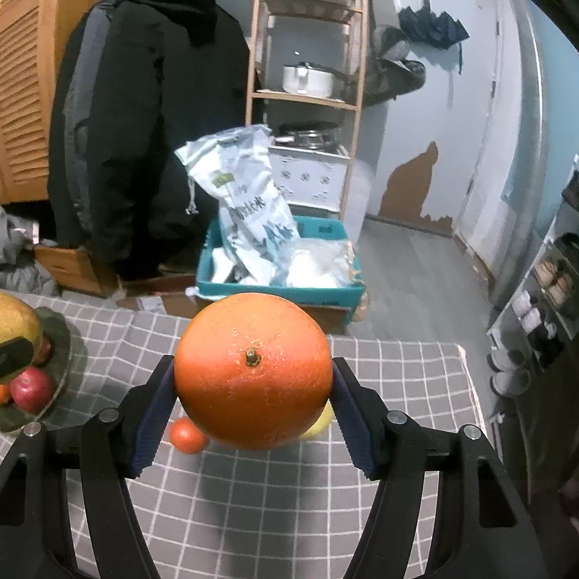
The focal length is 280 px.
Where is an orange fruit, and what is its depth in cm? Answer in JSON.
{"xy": [253, 361], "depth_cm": 8.8}
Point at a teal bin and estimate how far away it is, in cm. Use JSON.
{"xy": [323, 228], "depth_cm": 73.8}
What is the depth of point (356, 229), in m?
1.14
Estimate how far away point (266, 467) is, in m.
0.30
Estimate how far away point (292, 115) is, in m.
0.84
